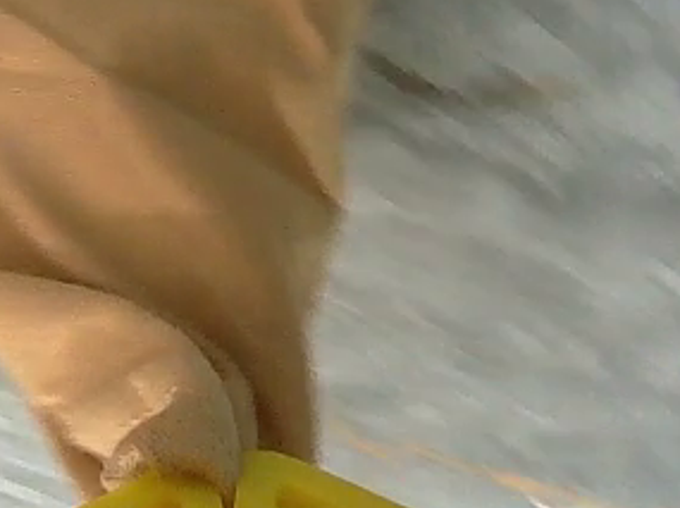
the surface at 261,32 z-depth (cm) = 15
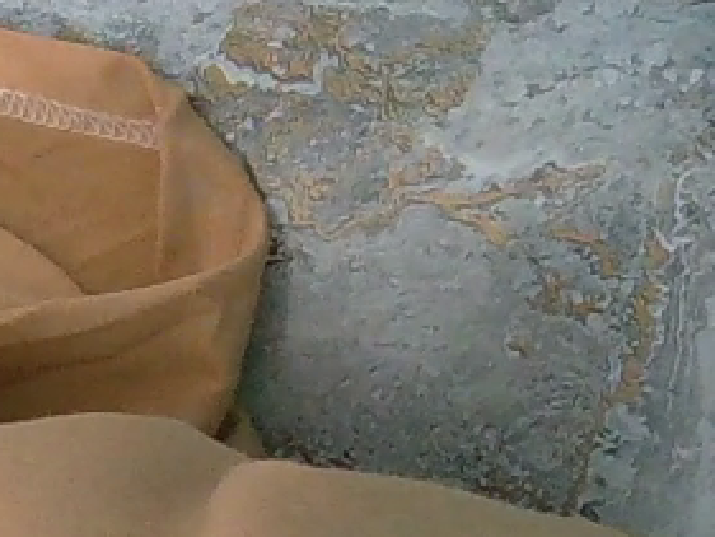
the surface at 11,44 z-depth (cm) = 20
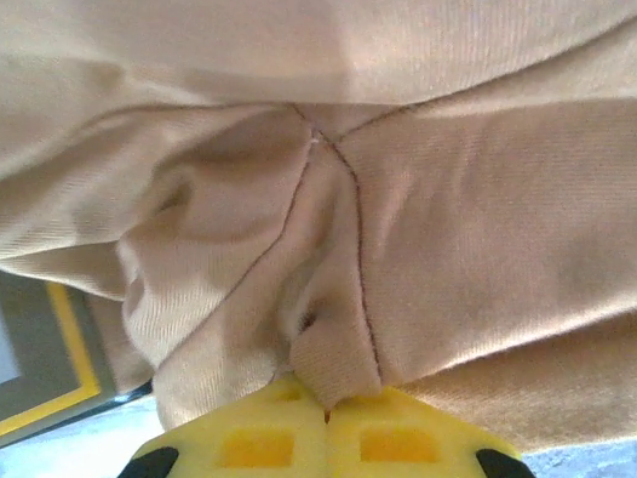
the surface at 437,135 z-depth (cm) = 9
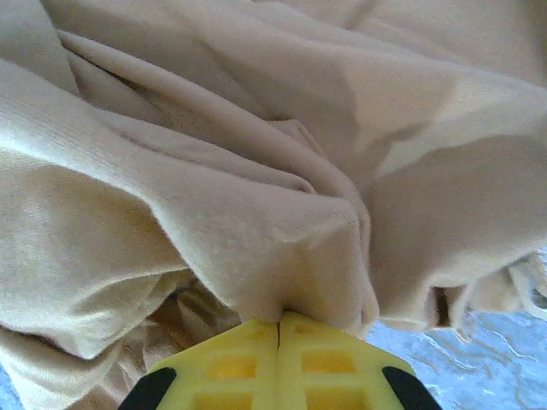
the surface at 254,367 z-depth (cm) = 7
